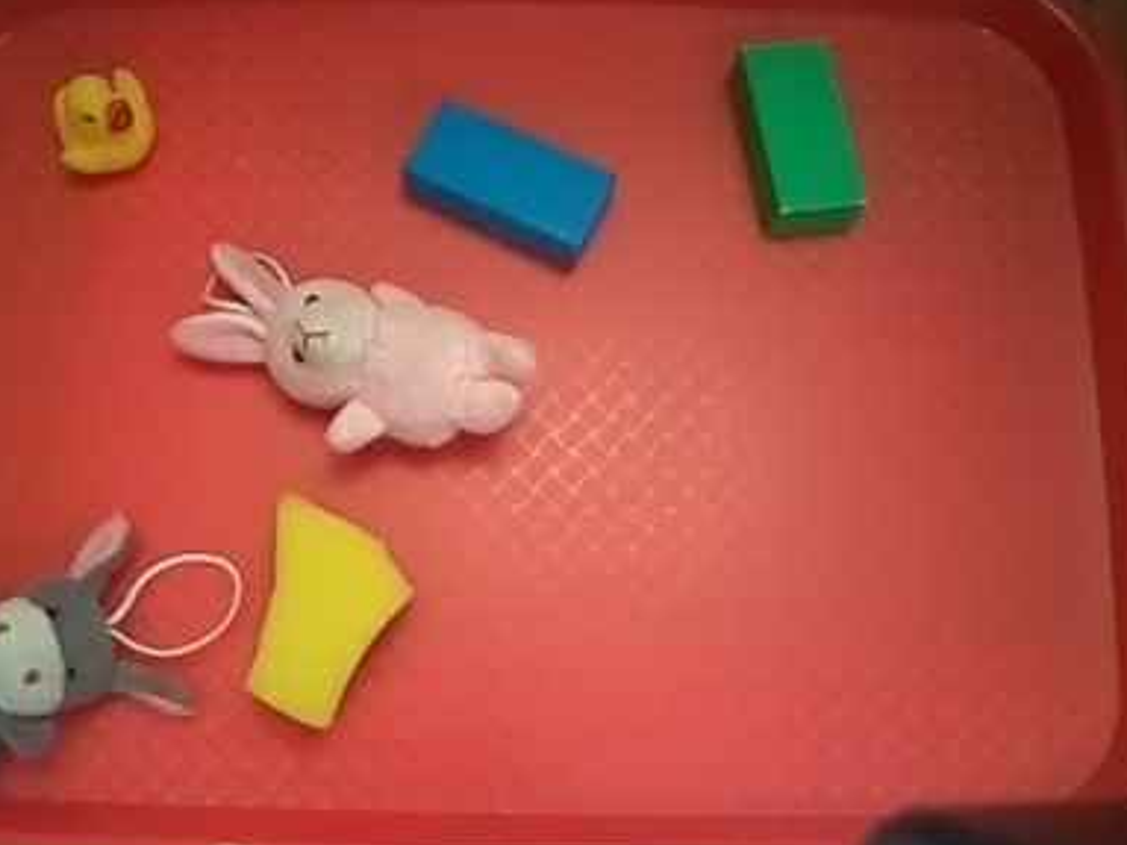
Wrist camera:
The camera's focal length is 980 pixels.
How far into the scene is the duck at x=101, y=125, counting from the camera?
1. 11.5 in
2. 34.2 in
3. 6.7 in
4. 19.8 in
1
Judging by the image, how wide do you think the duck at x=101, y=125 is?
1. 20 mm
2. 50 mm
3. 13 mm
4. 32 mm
4
